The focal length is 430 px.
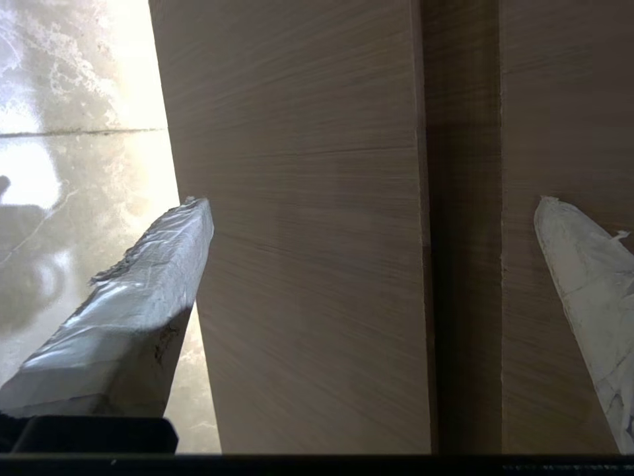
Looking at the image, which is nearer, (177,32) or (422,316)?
(422,316)

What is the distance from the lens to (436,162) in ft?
0.495

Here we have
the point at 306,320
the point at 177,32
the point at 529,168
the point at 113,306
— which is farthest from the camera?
the point at 177,32

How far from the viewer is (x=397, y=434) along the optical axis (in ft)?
0.606

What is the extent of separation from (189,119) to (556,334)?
266 millimetres

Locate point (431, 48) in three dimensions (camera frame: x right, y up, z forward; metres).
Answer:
(0.039, 0.064, 0.143)

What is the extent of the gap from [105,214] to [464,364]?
1.548 feet

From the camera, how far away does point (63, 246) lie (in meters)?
0.490

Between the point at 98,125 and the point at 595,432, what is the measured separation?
21.06 inches

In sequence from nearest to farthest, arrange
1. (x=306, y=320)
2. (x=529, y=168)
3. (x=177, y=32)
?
(x=529, y=168) < (x=306, y=320) < (x=177, y=32)

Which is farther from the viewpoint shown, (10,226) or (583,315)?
(10,226)

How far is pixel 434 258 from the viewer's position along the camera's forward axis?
0.525 ft

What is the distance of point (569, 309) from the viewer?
9.0 cm

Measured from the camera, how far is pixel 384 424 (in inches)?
7.45

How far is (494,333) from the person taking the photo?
0.144 meters

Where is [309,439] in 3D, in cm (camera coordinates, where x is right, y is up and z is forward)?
(-0.4, -11.5, 24.4)

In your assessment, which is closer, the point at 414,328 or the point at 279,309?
the point at 414,328

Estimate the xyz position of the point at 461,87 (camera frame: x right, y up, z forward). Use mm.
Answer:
(47, 49, 137)

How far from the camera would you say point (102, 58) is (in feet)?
1.618

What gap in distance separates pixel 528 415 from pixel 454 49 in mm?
121

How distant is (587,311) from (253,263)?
208mm

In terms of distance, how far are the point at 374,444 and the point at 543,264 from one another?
0.119 m

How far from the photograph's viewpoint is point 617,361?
0.074 metres
